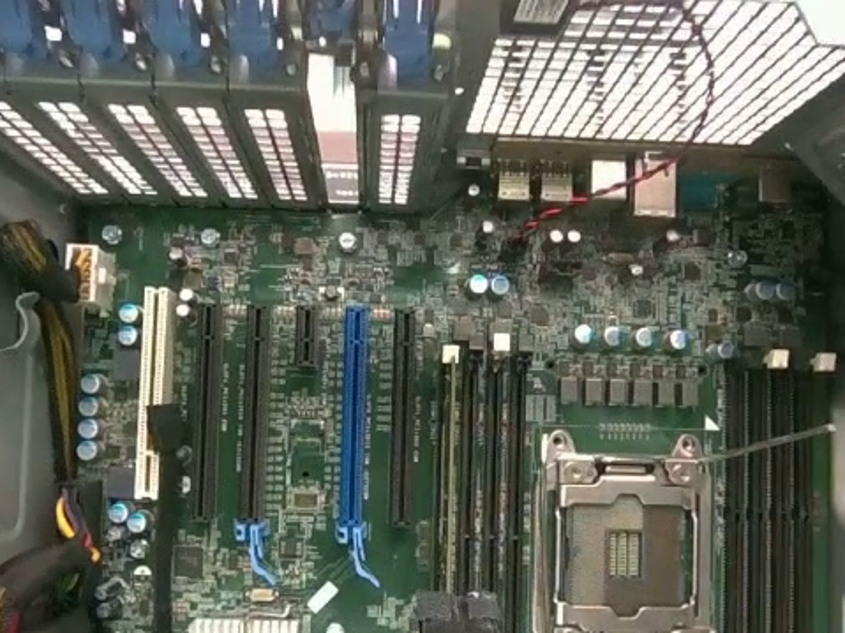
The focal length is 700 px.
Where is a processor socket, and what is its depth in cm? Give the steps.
Location: (623, 552)
Edge pixels: (533, 553), (711, 553)
Apparent size = 711 - 533 = 178 px
Physical size ~ 7.7 cm
Depth = focal length * physical size / apparent size = 700 * 7.7 / 178 = 30.3 cm
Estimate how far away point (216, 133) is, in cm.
21.9
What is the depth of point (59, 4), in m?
0.175
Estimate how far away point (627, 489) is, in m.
0.290
